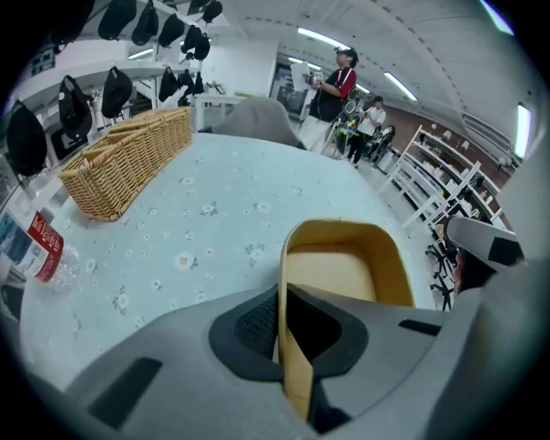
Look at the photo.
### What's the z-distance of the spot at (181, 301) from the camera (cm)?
9.6 cm

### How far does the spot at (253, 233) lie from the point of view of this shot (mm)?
165 mm

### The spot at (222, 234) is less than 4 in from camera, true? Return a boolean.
false

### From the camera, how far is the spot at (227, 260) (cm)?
13.5 cm

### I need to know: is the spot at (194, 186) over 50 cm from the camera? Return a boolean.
false

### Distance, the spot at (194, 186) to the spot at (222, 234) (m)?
0.108 m

